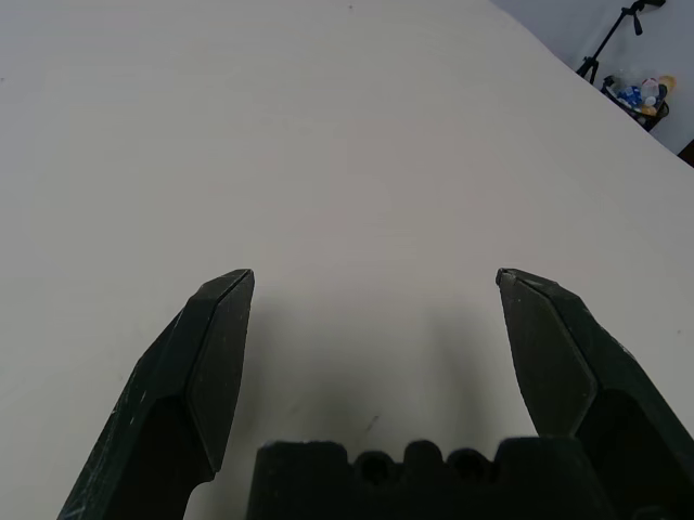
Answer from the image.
Give me the depth of point <638, 429>. Round it.
Answer:
3 inches
What's the camera's distance to point <645, 439>? Round it.
Answer:
3 inches
Is point <596, 411> in excess of 2 inches from the lens?
Answer:
yep
